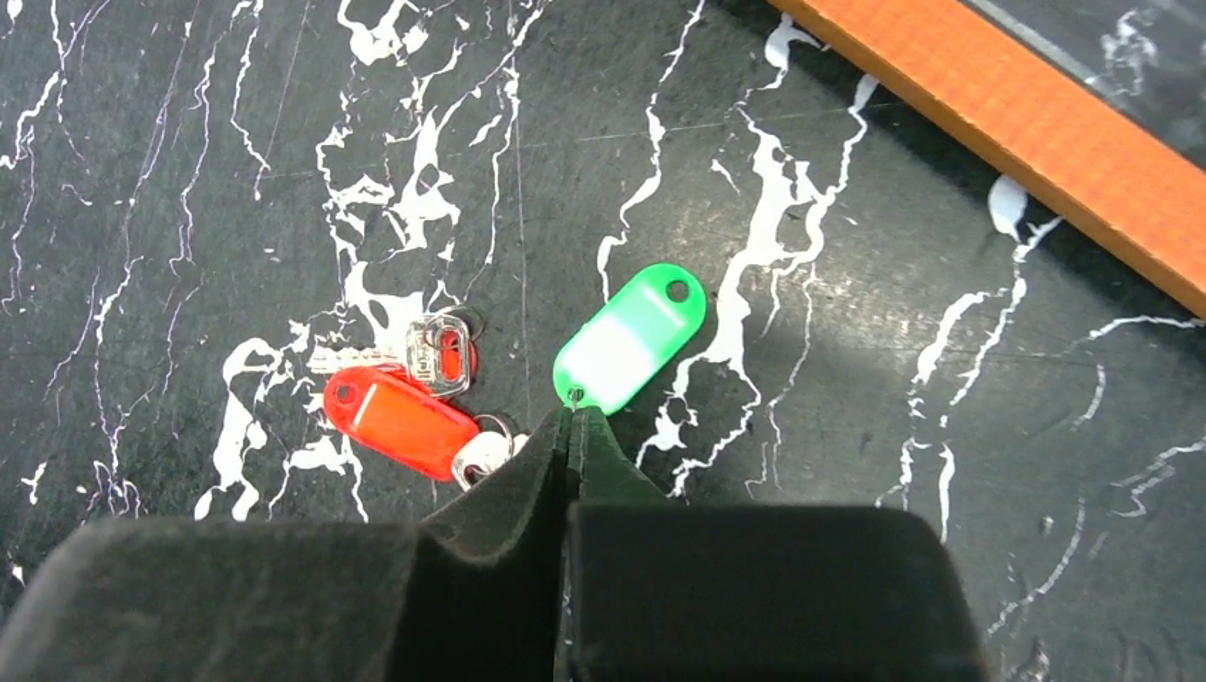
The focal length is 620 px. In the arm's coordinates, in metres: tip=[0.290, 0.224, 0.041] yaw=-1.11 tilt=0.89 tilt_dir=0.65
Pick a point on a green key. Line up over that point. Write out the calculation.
Green key: pixel (630, 337)
Going straight down, the gripper lands at: (596, 408)
Error right in the picture ≈ 0.012 m
Error up in the picture ≈ 0.020 m
Picture right, in the arm's axes = (cos(yaw), sin(yaw)) = (cos(-1.11), sin(-1.11)) = (0.445, -0.896)
Picture up, in the arm's axes = (-sin(yaw), cos(yaw)) = (0.896, 0.445)
Move = error right * picture right + error up * picture up = 0.012 * (0.445, -0.896) + 0.020 * (0.896, 0.445) = (0.023, -0.002) m
Target = tip + move = (0.290, 0.224) + (0.023, -0.002) = (0.313, 0.222) m
Distance to move = sqrt(0.023^2 + (-0.002)^2) = 0.023 m
Already lined up (within 0.02 m)? 0.023 >= 0.02, so no
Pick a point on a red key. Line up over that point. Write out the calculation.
Red key: pixel (398, 422)
Going straight down, the gripper lands at: (596, 408)
Error right in the picture ≈ -0.056 m
Error up in the picture ≈ -0.005 m
Picture right, in the arm's axes = (cos(yaw), sin(yaw)) = (cos(-1.11), sin(-1.11)) = (0.445, -0.896)
Picture up, in the arm's axes = (-sin(yaw), cos(yaw)) = (0.896, 0.445)
Move = error right * picture right + error up * picture up = -0.056 * (0.445, -0.896) + (-0.005) * (0.896, 0.445) = (-0.029, 0.048) m
Target = tip + move = (0.290, 0.224) + (-0.029, 0.048) = (0.261, 0.272) m
Distance to move = sqrt((-0.029)^2 + 0.048^2) = 0.056 m
Already lined up (within 0.02 m)? 0.056 >= 0.02, so no
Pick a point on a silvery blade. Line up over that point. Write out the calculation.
Silvery blade: pixel (364, 360)
Going straight down, the gripper lands at: (596, 408)
Error right in the picture ≈ -0.070 m
Error up in the picture ≈ 0.014 m
Picture right, in the arm's axes = (cos(yaw), sin(yaw)) = (cos(-1.11), sin(-1.11)) = (0.445, -0.896)
Picture up, in the arm's axes = (-sin(yaw), cos(yaw)) = (0.896, 0.445)
Move = error right * picture right + error up * picture up = -0.070 * (0.445, -0.896) + 0.014 * (0.896, 0.445) = (-0.019, 0.069) m
Target = tip + move = (0.290, 0.224) + (-0.019, 0.069) = (0.271, 0.293) m
Distance to move = sqrt((-0.019)^2 + 0.069^2) = 0.072 m
Already lined up (within 0.02 m)? 0.072 >= 0.02, so no
